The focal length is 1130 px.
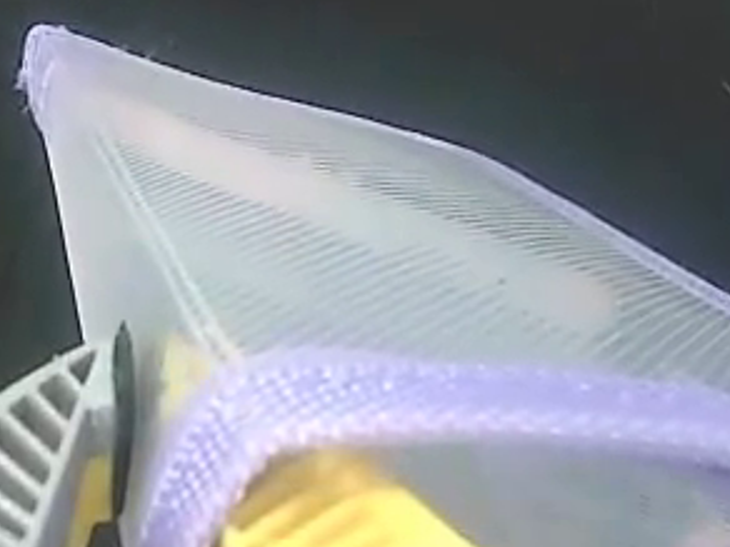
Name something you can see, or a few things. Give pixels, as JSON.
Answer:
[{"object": "pouch", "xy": [471, 273]}, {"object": "purple zip", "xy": [598, 423]}]

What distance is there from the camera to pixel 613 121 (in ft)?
1.249

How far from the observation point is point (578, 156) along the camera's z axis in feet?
1.226

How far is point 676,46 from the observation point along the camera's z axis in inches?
15.49

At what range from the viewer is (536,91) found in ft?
1.233

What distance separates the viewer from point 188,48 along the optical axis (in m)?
0.349

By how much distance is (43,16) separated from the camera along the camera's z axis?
33.8 cm

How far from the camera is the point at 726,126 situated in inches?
15.38

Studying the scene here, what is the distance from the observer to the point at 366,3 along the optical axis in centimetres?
36.8
